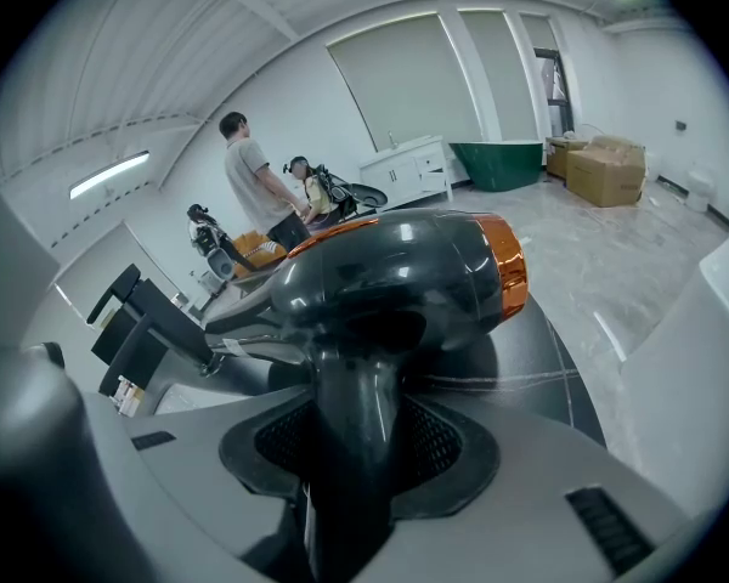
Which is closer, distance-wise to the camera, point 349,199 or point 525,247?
point 525,247

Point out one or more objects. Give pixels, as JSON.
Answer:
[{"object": "hair dryer", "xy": [394, 278]}, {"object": "counter", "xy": [551, 345]}]

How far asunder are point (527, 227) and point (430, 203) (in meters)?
1.26

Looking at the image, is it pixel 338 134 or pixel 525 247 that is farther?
pixel 338 134

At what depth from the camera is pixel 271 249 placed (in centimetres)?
252.8

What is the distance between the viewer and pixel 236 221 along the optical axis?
9.377ft

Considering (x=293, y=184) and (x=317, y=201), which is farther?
(x=293, y=184)

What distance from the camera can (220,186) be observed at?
2.42m

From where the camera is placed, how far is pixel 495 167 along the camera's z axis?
1.60 meters

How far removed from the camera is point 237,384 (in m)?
0.21

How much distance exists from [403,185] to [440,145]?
0.63 meters

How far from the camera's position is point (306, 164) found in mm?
1606

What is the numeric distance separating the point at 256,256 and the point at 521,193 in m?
3.75

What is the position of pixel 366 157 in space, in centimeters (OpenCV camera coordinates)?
(2.3, -188.4, 224.7)

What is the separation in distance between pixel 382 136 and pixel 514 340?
9.486 ft

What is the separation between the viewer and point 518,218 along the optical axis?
1.34 meters

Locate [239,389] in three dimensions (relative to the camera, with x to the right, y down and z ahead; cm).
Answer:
(-17.0, 13.3, 20.6)

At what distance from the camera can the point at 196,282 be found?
290.8cm
